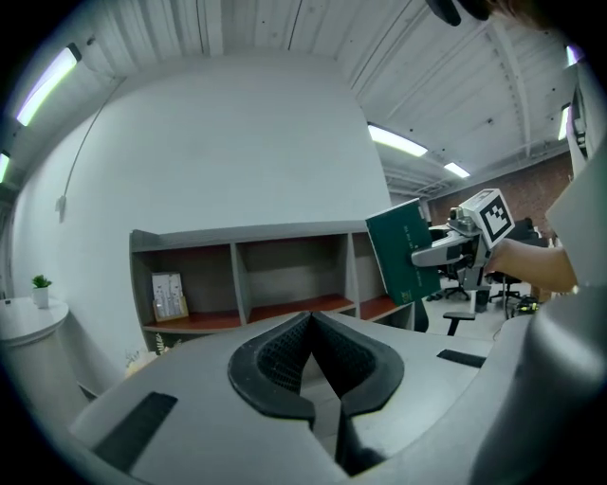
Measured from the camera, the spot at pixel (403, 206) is 19.1 centimetres away.
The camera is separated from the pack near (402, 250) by 19.7 centimetres.
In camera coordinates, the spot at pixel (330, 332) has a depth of 8.3 centimetres.
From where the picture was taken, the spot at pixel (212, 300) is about 42.0 centimetres away.
